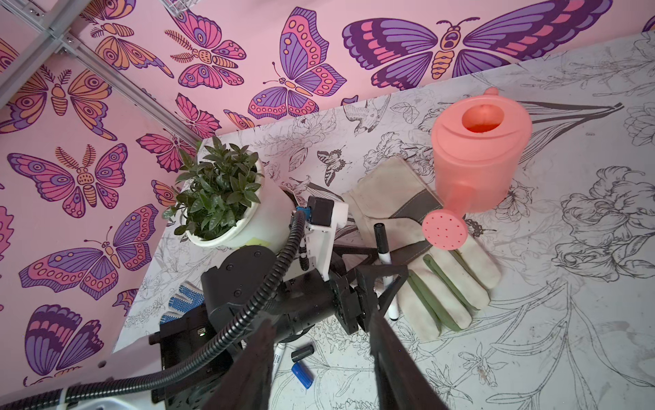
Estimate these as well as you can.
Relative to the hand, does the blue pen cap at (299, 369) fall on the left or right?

left

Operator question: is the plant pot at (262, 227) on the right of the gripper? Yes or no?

no

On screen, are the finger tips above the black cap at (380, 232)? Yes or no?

no

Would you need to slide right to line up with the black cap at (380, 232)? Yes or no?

yes

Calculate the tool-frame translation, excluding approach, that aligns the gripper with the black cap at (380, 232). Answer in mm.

right 80 mm / down 83 mm

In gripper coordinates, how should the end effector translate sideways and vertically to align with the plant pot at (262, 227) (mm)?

left 93 mm / down 122 mm

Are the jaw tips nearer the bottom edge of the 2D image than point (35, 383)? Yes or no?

no

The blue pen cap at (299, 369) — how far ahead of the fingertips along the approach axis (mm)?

roughly 139 mm

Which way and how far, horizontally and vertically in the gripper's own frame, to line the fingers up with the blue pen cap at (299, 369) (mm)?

left 31 mm / down 278 mm

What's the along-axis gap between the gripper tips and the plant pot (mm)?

roughly 262 mm

